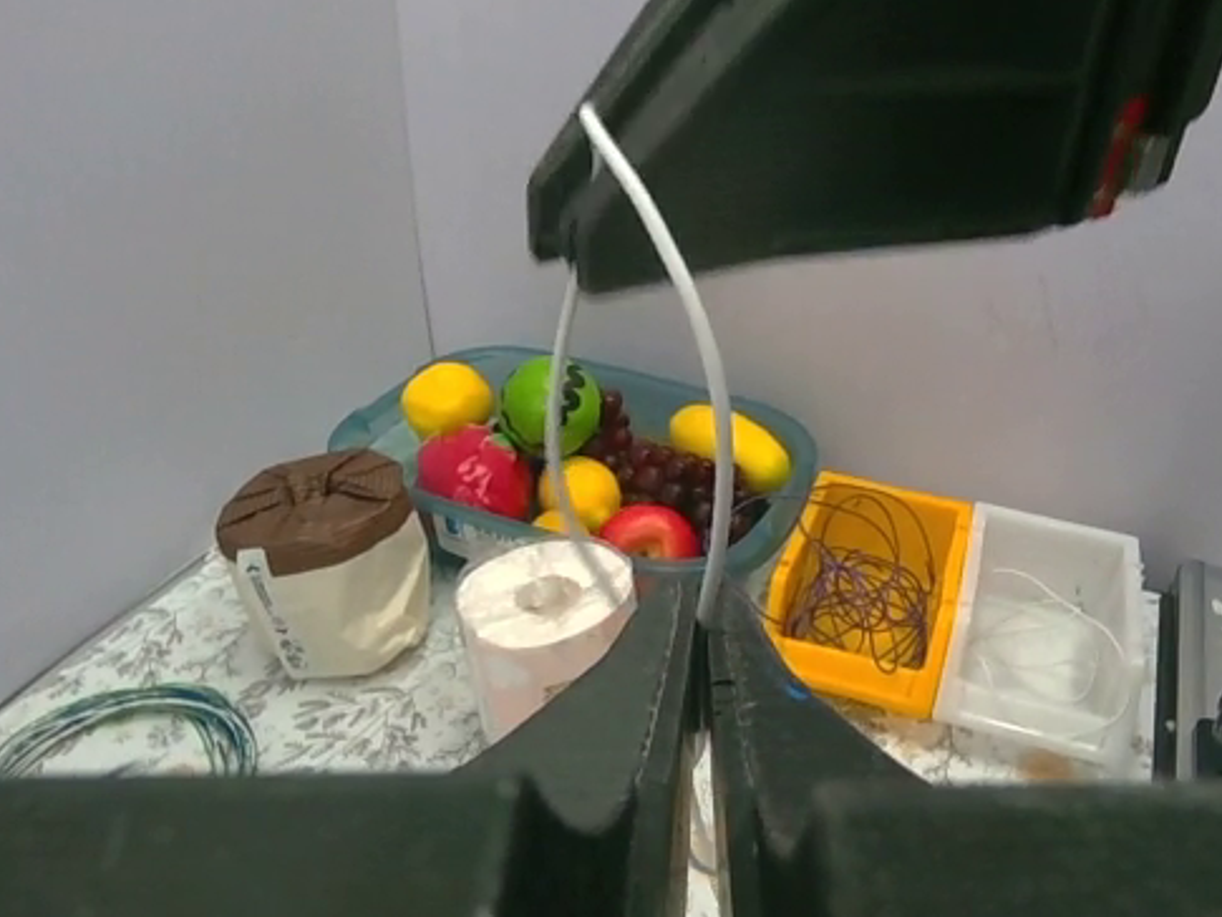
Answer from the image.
more remote of the paper roll and the yellow bin ... yellow bin
the yellow bin breadth (cm) ... 12.1
Euclidean distance the yellow bin at [928, 525] to the paper roll at [537, 615] (cm) ... 32.7
